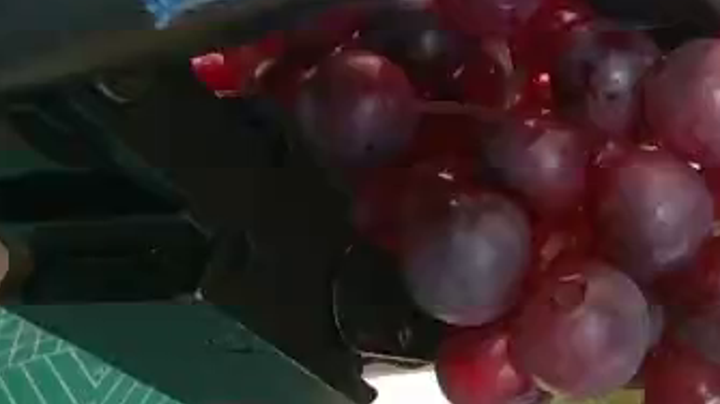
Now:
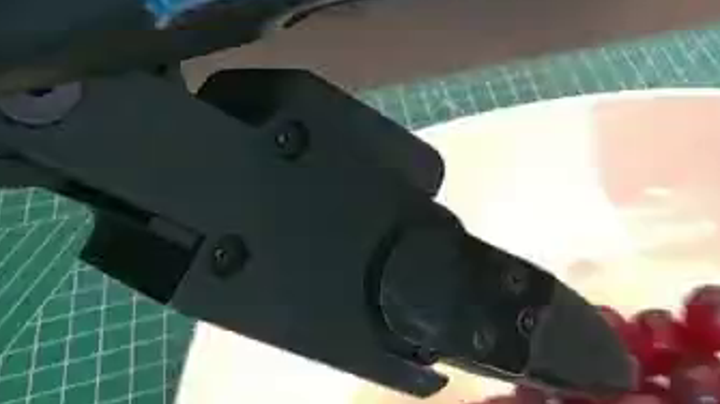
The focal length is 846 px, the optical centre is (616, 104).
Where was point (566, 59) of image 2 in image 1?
hidden
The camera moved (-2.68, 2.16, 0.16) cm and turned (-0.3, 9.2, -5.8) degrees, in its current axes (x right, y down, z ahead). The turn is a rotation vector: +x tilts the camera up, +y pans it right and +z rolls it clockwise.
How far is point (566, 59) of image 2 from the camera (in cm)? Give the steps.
Match in image 1: hidden, so can't triangulate
Depth by eye ≈ 42.7 cm
